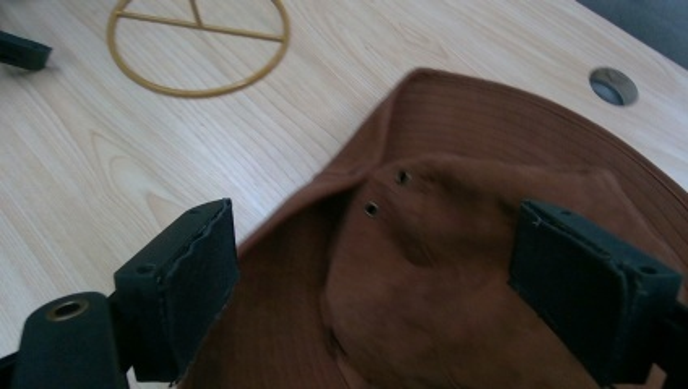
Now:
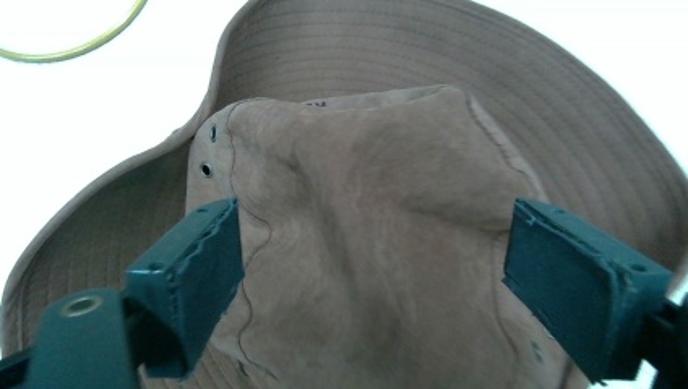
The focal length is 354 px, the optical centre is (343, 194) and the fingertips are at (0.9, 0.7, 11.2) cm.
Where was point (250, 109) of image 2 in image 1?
[458, 161]
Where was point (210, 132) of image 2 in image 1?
[397, 176]
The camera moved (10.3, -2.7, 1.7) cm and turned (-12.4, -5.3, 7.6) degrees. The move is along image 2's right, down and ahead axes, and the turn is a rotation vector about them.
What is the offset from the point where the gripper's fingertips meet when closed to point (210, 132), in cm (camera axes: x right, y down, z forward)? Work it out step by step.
In image 1: (397, 176)
Lens distortion: small
Without the rotation = (397, 176) rotated by (12.4, 5.3, -7.6) degrees = (426, 86)
Parallax in x = 426 - 210 = 216 px
Pixels from centre = 426 - 343 = 83 px
Depth = (focal length * move right - pixels from centre * move ahead) / parallax = (354 * 10.3 - 83 * 1.7) / 216 = (3646.2 - 141.1) / 216 = 3505.1 / 216 = 16.2 cm
Right of the camera = (x - centre x) * depth / focal length = (210 - 343) * 16.2 / 354 = -6.1 cm
Down from the camera = (y - centre y) * depth / focal length = (132 - 194) * 16.2 / 354 = -2.8 cm
From the fingertips = (right, down, depth) - fingertips = (-6.1, -2.8, 16.2) - (0.9, 0.7, 11.2) = (-7.0, -3.5, 5.0) cm
Between the fingers? no
